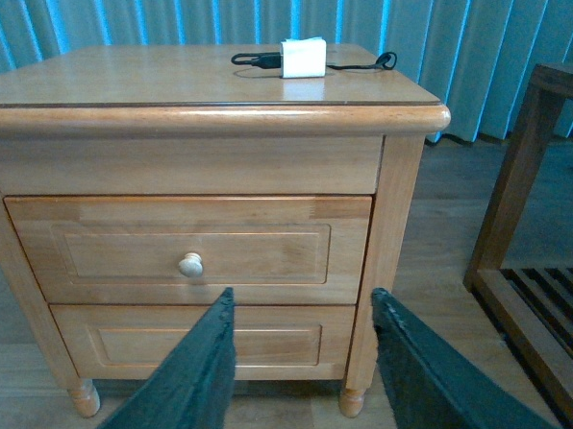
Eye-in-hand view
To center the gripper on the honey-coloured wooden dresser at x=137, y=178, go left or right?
Left, no doubt.
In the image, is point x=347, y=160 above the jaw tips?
Yes.
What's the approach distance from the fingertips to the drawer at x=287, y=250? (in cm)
Still 25.9 centimeters.
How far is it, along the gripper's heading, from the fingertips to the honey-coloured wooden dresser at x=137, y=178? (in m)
Around 0.258 meters to go.
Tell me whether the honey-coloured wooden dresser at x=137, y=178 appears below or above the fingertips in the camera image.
In the camera image, the honey-coloured wooden dresser at x=137, y=178 is above the fingertips.
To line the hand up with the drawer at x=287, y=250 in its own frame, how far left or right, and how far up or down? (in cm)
The in-plane displacement from the gripper axis to the drawer at x=287, y=250 amounts to 1.5 centimeters right and 17.2 centimeters down.
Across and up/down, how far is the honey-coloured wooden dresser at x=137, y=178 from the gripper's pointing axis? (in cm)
It's 13.2 centimeters left and 8.7 centimeters down in the gripper's frame.
